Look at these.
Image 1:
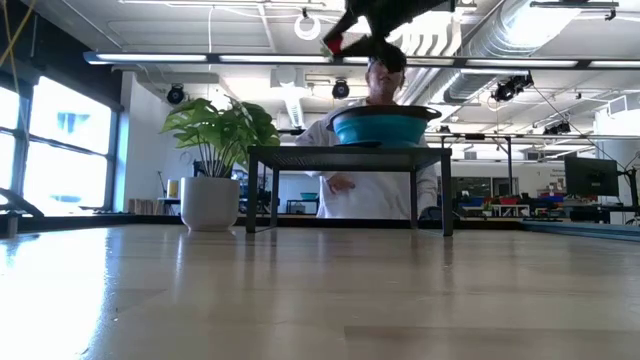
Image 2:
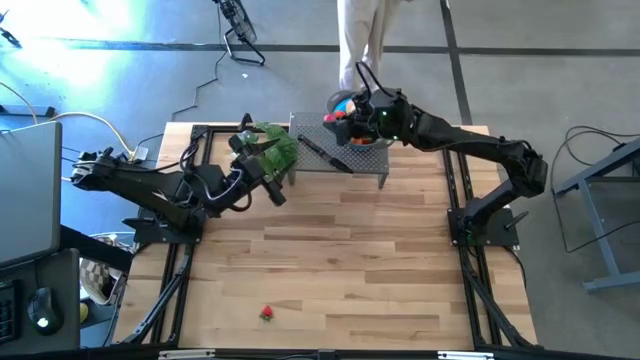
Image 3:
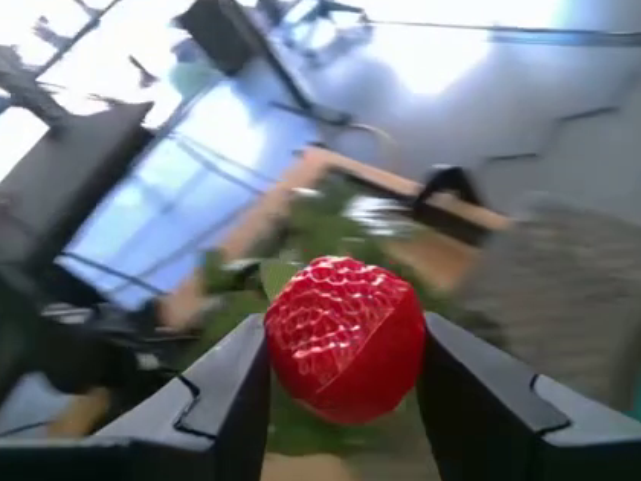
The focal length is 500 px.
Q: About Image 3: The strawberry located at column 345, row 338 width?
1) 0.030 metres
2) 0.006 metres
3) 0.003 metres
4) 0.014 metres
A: 1
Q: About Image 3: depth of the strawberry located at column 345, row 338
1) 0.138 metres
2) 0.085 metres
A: 2
